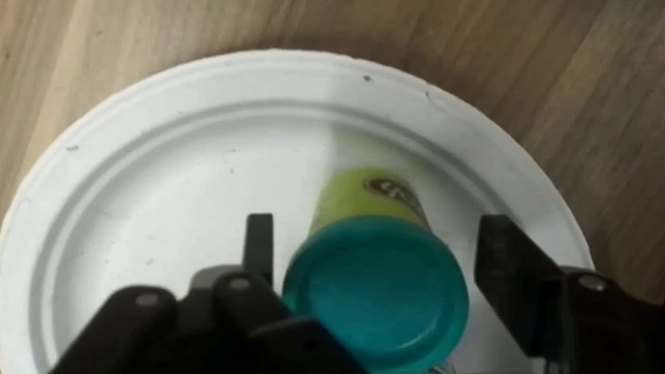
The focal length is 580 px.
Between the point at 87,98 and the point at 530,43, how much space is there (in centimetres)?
15.2

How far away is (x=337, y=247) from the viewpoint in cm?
15.8

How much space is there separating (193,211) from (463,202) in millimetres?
96

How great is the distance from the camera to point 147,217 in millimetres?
213

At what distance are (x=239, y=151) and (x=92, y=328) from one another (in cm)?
10.8

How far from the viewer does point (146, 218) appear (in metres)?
0.213

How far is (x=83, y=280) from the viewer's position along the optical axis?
0.218 m

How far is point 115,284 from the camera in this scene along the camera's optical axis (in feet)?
0.730

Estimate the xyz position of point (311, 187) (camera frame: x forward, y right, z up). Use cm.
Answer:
(20.8, -0.8, 0.0)

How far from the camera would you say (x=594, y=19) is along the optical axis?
0.190 m

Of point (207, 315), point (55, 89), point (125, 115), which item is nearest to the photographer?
point (207, 315)

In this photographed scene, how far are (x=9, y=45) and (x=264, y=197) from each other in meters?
0.106

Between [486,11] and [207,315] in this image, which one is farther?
[486,11]

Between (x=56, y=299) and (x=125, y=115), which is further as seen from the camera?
(x=56, y=299)

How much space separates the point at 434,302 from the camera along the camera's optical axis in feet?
0.534

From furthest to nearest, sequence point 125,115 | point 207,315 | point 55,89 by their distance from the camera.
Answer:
point 55,89 > point 125,115 > point 207,315

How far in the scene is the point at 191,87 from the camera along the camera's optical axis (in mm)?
177

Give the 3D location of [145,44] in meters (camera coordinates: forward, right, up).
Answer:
(0.195, -0.065, 0.049)

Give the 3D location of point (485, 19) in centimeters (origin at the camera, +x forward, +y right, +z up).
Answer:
(19.1, 4.8, 5.4)

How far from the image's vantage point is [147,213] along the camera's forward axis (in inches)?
8.35

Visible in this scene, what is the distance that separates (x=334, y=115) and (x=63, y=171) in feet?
0.300

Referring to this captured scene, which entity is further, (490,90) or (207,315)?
(490,90)

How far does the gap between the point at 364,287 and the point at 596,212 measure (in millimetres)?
97
